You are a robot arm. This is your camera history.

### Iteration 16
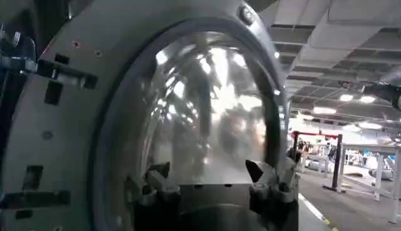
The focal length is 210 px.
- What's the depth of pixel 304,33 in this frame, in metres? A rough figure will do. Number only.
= 6.4

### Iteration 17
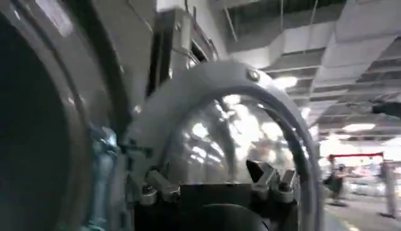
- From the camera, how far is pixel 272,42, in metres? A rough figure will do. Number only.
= 5.5
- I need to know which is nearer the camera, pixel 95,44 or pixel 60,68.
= pixel 60,68
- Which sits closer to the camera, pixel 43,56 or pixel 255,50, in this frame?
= pixel 43,56
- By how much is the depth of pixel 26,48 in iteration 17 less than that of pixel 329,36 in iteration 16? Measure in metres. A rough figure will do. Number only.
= 5.4
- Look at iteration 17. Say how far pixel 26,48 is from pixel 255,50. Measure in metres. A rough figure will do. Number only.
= 6.0
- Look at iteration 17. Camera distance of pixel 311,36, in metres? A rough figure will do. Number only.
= 5.6
